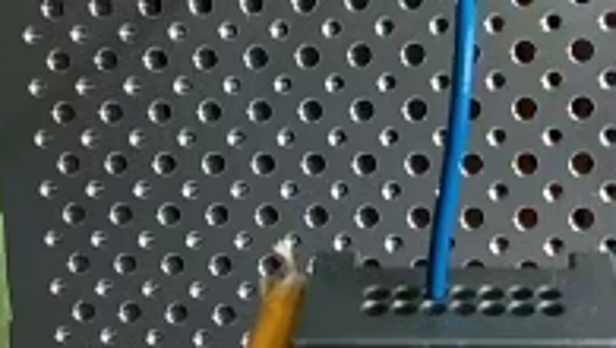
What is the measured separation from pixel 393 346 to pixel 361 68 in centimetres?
23.7

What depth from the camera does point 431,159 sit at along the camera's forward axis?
34.5 centimetres

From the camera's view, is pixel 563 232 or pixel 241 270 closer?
pixel 563 232

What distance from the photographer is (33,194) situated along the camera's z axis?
0.401m

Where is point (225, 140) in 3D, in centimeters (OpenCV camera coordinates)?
(-3.1, -1.3, 37.0)

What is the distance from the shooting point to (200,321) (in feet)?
1.270

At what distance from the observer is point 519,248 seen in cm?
34.0

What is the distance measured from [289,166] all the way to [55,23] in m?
0.106

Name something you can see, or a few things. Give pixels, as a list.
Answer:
- blue cable [456,90]
- connector [462,321]

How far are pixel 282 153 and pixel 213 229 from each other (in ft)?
0.139

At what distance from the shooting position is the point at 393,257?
0.357 metres

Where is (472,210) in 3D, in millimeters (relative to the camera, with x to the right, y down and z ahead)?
(61, 14, 348)

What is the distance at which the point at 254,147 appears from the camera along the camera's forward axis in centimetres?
36.7

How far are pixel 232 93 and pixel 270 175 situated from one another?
1.33 inches

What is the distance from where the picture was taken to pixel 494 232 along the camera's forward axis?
34.2cm

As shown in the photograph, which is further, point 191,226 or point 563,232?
point 191,226

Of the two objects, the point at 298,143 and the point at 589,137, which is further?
the point at 298,143

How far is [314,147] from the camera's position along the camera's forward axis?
0.359 metres
